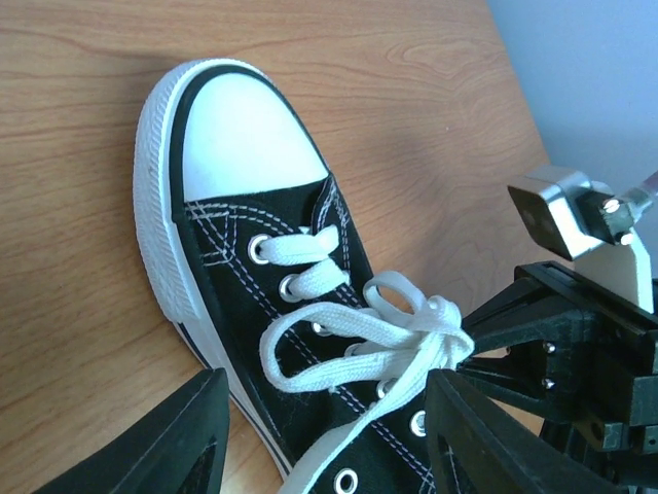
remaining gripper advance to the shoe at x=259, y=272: 4.1 centimetres
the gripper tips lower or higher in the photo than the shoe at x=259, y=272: lower
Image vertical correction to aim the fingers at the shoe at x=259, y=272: up
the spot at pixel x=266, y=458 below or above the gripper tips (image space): below
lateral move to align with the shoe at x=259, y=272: left 2.2 centimetres
